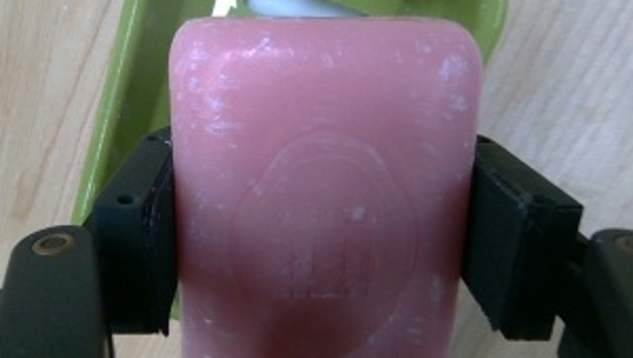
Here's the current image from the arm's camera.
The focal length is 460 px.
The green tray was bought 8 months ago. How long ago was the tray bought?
8 months ago
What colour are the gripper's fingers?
Black
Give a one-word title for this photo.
Gripping
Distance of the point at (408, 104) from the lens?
2.9 in.
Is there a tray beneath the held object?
Yes, there is a tray beneath it.
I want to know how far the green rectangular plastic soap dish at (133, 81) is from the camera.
4.7 in.
